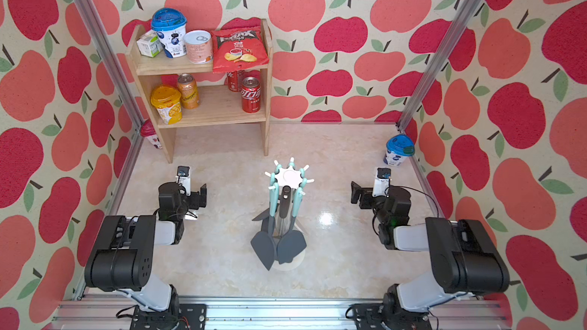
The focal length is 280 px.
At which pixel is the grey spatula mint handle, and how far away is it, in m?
(294, 243), 0.774 m
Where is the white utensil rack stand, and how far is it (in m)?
(287, 189), 0.546 m
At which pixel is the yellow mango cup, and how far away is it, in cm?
(169, 109), 88.0 cm
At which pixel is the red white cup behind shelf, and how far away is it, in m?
(147, 130), 1.070 m
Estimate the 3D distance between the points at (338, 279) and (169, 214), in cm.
53.3
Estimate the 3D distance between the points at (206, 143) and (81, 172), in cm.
46.4
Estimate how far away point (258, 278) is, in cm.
83.4
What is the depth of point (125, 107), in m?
1.167
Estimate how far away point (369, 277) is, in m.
0.833
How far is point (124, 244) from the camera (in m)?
0.528
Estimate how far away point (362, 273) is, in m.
0.838
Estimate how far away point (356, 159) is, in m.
1.117
